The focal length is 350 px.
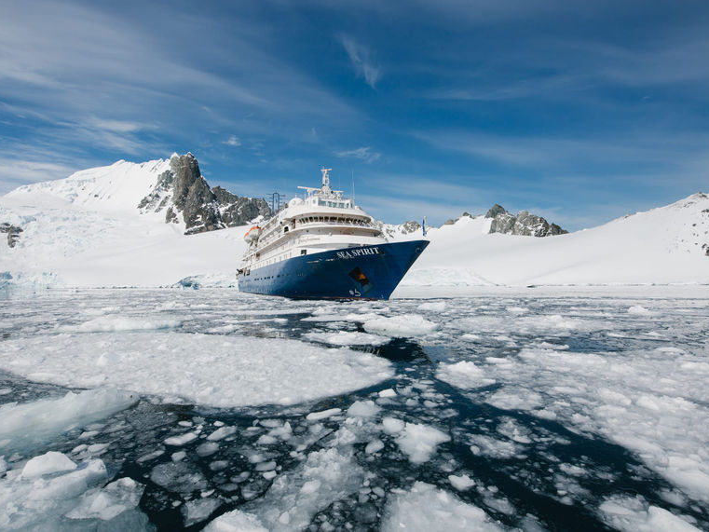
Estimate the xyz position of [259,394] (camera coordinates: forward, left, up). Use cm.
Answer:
(456, 127, -171)

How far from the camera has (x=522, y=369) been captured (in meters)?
5.95

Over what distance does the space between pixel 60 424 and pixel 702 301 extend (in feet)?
100

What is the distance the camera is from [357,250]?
1921cm

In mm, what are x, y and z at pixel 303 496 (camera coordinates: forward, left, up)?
(2413, 365, -1608)

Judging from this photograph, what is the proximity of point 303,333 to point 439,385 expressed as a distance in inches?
214

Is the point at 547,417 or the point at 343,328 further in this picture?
the point at 343,328

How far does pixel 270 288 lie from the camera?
29.8 m

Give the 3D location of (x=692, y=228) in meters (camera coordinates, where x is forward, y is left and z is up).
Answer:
(63.16, -57.86, 6.33)

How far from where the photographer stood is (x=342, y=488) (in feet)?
8.29

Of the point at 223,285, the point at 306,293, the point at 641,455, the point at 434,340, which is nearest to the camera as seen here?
the point at 641,455

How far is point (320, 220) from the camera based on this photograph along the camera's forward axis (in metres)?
24.2

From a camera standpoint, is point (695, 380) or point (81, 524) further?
point (695, 380)

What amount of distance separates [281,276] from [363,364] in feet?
67.3

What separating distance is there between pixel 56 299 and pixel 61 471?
32.7 m

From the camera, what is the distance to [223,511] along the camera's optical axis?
2.22 meters

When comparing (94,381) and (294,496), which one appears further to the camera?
(94,381)

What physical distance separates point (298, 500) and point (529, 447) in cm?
213

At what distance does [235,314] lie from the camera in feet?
49.9

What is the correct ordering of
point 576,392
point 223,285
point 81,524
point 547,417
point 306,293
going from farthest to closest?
point 223,285, point 306,293, point 576,392, point 547,417, point 81,524

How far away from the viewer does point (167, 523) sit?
6.80 feet

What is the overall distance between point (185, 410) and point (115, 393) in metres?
0.94

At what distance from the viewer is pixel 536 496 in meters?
2.46
